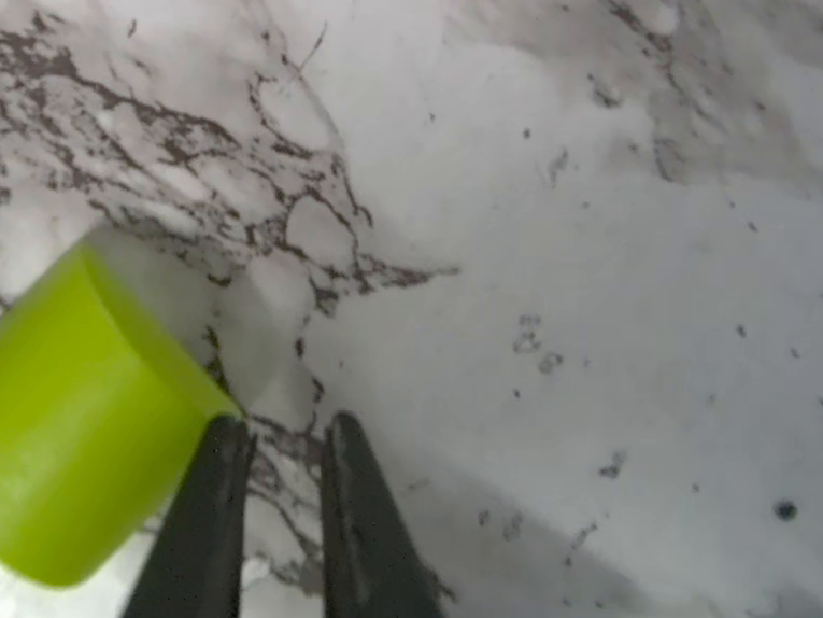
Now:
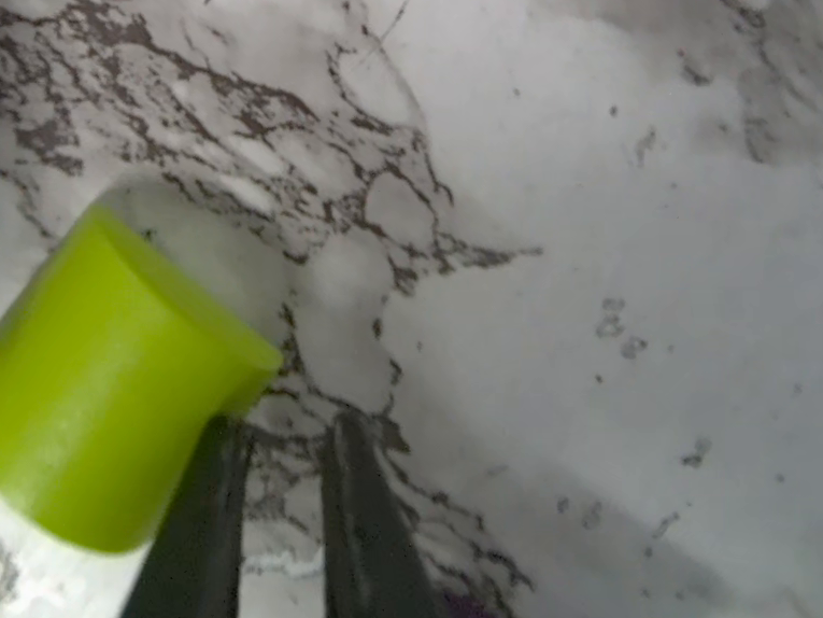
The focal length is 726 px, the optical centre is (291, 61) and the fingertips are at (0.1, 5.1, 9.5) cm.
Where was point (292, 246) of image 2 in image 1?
[215, 269]
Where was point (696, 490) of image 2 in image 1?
[613, 500]
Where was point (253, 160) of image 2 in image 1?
[176, 187]
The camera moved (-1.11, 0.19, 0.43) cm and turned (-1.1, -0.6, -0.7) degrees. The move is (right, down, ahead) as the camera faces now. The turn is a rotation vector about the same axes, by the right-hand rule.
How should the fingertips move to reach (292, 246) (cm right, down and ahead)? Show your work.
Same point in image 1: (215, 269)
Lens distortion: small
With the camera's turn undone = (215, 269) rotated by (1.1, 0.6, 0.7) degrees = (221, 253)
Disparity in x = 221 − 292 = -71 px
Pixels from centre = 221 − 291 = -70 px
Depth = (focal length × move right − pixels from centre × move ahead) / disparity = (726 × (-1.11) − (-70) × 0.43) / (-71) = (-805.86 − (-30.1)) / (-71) = -775.76 / (-71) = 10.9 cm
Right of the camera ≈ 0.0 cm
Down from the camera ≈ 2.6 cm
From the fingertips = (right, down, depth) − fingertips = (0.0, 2.6, 10.9) − (0.1, 5.1, 9.5) = (-0.1, -2.5, 1.4) cm
Would closing now pinch that exact spot? no
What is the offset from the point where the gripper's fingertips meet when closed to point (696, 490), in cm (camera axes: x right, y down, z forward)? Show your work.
Same point in image 1: (613, 500)
Lens distortion: small
With the camera's turn undone = (613, 500) rotated by (1.1, 0.6, 0.7) degrees = (613, 487)
Disparity in x = 613 − 696 = -83 px
Pixels from centre = 613 − 291 = 322 px
Depth = (focal length × move right − pixels from centre × move ahead) / disparity = (726 × (-1.11) − 322 × 0.43) / (-83) = (-805.86 − 138.46) / (-83) = -944.32 / (-83) = 11.4 cm
Right of the camera ≈ 6.4 cm
Down from the camera ≈ 6.3 cm
From the fingertips = (right, down, depth) − fingertips = (6.4, 6.3, 11.4) − (0.1, 5.1, 9.5) = (6.3, 1.2, 1.9) cm
Would closing now pinch that exact spot? no
